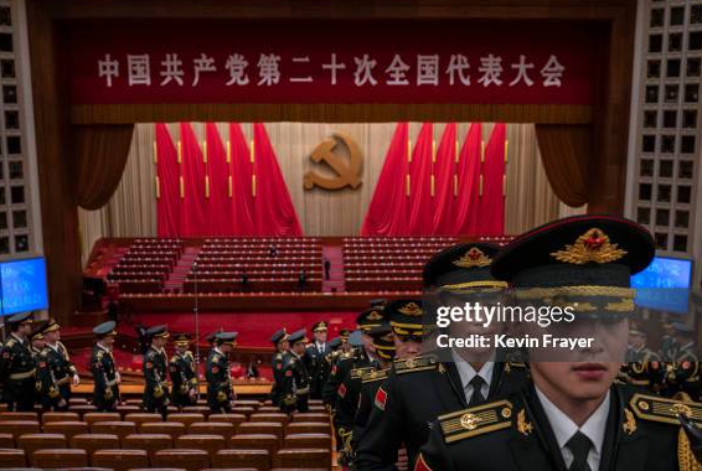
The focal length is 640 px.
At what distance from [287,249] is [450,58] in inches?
320

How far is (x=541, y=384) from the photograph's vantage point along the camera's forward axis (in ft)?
4.65

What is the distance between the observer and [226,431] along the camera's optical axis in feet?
16.6

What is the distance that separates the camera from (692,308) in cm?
943

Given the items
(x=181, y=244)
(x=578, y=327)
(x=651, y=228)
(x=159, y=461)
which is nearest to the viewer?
(x=578, y=327)

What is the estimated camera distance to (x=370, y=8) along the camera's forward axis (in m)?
10.6

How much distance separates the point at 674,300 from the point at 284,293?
769cm

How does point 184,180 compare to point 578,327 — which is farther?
point 184,180

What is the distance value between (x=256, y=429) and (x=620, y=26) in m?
8.94

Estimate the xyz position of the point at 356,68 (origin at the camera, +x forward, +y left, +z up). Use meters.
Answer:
(11.00, -0.10, 2.86)

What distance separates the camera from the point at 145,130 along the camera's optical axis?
20189mm

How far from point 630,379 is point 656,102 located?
20.5 feet

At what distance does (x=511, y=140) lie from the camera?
20267mm

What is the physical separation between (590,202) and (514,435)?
10886mm

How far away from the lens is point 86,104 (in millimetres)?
11198

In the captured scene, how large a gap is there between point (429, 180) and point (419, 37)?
961cm

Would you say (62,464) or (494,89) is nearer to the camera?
(62,464)

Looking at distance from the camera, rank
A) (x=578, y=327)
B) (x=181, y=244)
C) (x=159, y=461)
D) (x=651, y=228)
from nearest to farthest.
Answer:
(x=578, y=327) → (x=159, y=461) → (x=651, y=228) → (x=181, y=244)

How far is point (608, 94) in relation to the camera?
10.7 metres

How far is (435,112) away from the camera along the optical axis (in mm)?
11079

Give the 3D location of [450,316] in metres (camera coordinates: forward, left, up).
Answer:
(2.20, -0.34, -0.28)

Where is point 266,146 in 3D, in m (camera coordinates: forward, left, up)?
(20.42, 2.70, 2.82)

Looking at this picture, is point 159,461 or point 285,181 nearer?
point 159,461
